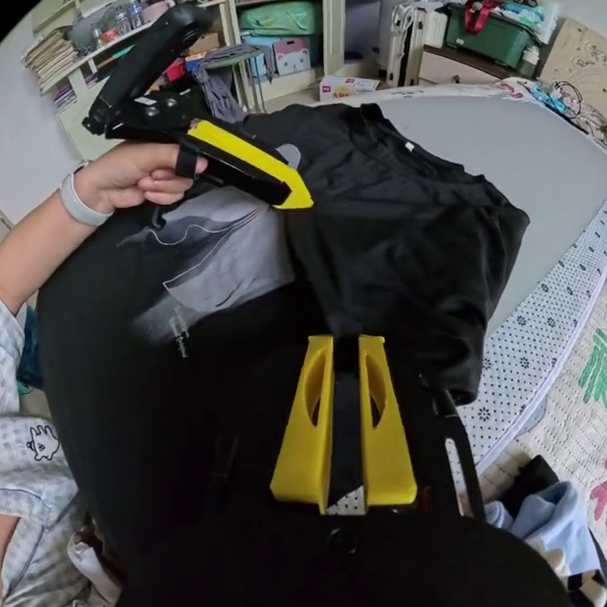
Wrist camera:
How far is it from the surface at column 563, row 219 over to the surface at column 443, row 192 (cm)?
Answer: approx. 22.7 cm
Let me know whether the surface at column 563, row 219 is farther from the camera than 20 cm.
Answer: yes
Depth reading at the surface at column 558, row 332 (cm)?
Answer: approx. 18.6 cm
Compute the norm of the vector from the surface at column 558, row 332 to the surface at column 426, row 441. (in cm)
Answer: approx. 26.6 cm
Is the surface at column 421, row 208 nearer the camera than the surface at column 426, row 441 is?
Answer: no
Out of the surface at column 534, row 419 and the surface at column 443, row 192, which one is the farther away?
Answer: the surface at column 443, row 192
